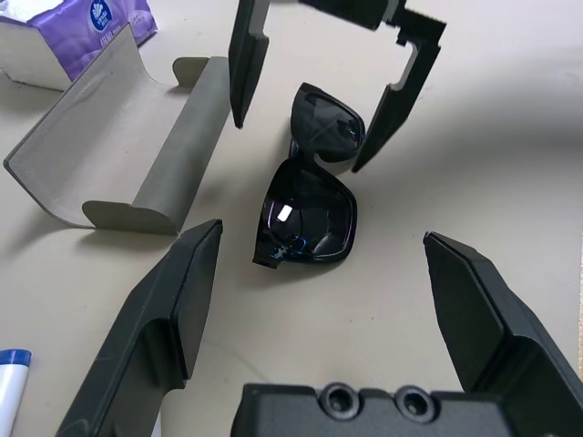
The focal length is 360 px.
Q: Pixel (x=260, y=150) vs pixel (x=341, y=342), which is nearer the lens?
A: pixel (x=341, y=342)
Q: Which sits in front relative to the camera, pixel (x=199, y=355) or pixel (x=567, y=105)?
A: pixel (x=199, y=355)
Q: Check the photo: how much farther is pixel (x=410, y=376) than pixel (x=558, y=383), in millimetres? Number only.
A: 94
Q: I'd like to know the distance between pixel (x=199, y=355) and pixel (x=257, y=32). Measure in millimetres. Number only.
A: 174
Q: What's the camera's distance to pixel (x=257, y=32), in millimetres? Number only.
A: 197
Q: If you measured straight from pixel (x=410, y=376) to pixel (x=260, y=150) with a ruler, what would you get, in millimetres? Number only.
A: 174
